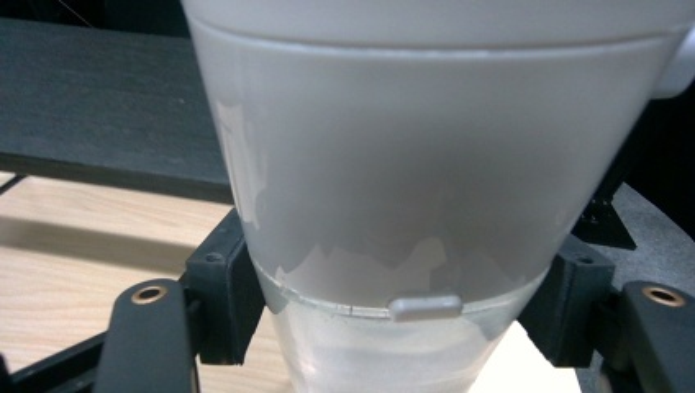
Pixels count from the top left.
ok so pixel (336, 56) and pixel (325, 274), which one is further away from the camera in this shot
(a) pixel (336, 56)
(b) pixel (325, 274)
b
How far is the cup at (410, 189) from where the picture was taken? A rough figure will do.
0.05 m.
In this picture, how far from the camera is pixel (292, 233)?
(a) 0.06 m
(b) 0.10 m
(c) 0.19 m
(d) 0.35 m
a
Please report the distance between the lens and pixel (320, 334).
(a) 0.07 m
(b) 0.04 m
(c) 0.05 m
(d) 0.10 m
a
